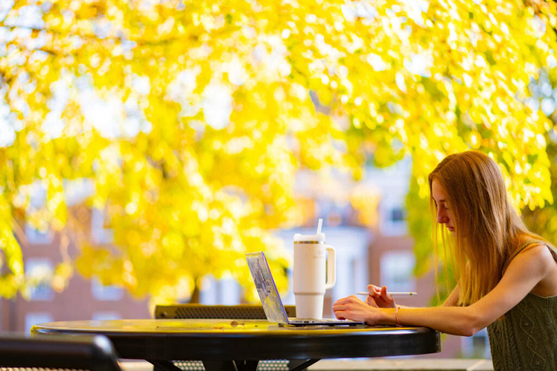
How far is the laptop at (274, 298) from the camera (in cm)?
578.9
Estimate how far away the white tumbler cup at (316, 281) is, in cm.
595.4
